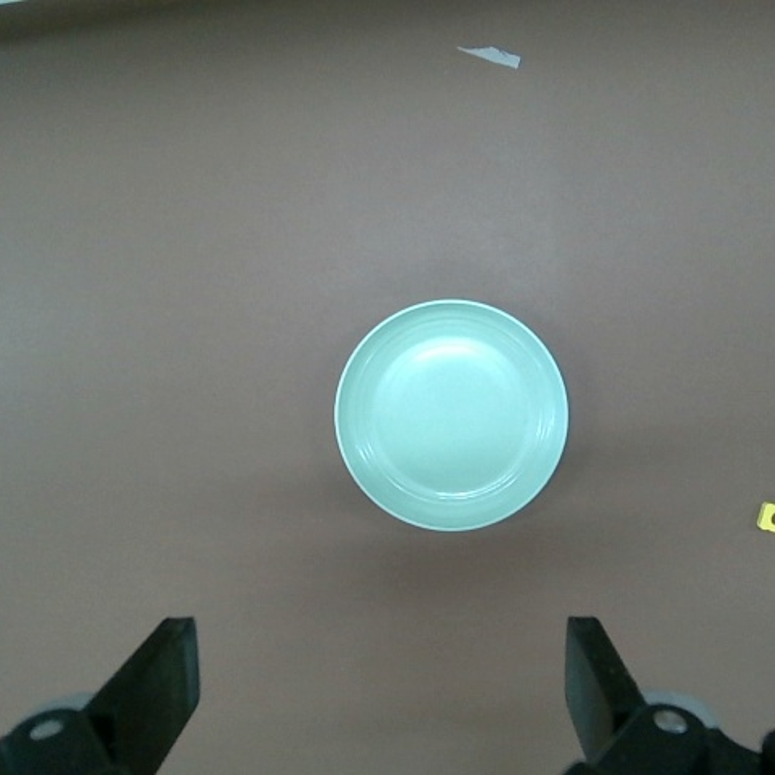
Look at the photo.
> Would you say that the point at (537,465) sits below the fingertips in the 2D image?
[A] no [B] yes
A
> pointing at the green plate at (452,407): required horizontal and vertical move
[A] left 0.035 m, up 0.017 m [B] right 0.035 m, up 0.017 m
B
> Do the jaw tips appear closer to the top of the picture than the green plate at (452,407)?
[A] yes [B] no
B
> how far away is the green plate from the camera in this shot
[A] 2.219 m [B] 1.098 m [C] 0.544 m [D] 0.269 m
C
